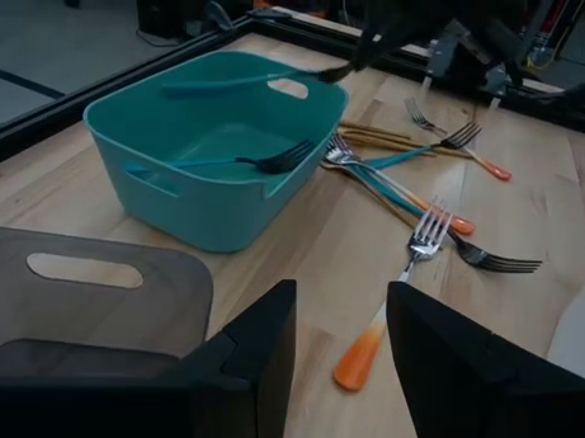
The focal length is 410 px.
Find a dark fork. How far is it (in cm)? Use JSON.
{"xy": [484, 260], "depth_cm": 35.3}
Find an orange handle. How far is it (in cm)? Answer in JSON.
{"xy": [352, 370], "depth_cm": 26.0}
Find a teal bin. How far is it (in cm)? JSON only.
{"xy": [213, 203], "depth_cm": 27.3}
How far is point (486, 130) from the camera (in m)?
0.565
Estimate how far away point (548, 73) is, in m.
3.382
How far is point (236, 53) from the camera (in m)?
0.406
